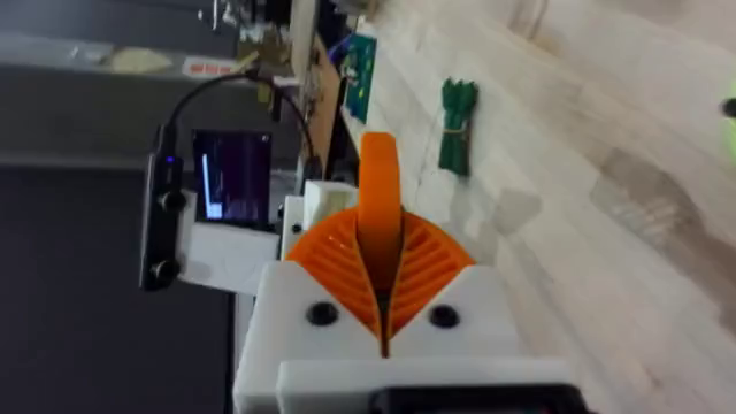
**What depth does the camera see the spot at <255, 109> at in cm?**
339cm

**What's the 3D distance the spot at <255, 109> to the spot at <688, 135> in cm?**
342cm

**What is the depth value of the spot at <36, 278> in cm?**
249cm

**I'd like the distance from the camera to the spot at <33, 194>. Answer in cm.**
293cm

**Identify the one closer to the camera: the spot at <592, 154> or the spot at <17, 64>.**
the spot at <592, 154>

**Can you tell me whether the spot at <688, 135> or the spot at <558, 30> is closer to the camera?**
the spot at <688, 135>

